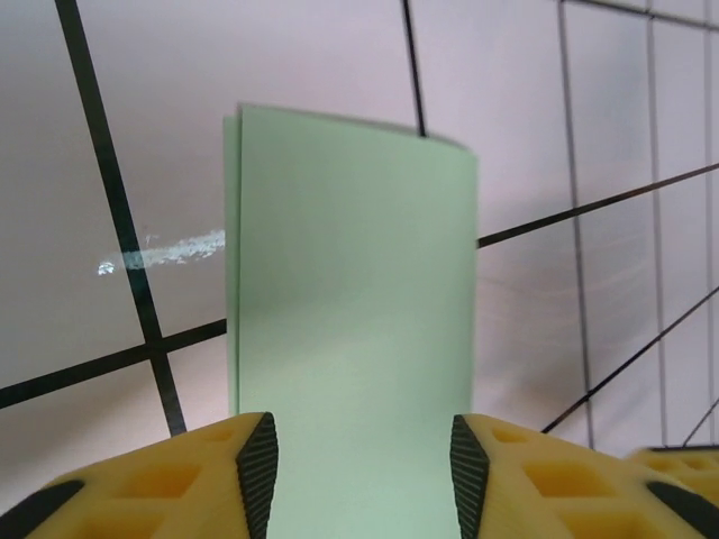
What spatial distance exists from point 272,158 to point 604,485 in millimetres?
104

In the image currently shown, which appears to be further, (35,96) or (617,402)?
(617,402)

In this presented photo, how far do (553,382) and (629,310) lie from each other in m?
0.088

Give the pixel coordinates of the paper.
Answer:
(354, 282)

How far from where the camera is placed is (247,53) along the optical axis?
0.381ft

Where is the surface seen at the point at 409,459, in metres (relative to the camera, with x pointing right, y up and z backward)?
(0.019, -0.068, -0.161)

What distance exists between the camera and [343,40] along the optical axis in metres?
0.134

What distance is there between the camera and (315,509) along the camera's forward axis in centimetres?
13.7

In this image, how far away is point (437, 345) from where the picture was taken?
6.53 inches

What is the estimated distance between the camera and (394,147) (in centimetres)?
14.8

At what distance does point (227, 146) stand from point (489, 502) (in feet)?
0.324

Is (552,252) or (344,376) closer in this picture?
(344,376)

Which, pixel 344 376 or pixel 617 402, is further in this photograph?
pixel 617 402

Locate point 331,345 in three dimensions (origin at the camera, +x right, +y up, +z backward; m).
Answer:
(-0.008, -0.023, -0.138)

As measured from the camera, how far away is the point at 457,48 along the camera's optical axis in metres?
0.163

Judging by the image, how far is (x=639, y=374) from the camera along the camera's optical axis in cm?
27.9

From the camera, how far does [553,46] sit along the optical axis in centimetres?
20.1
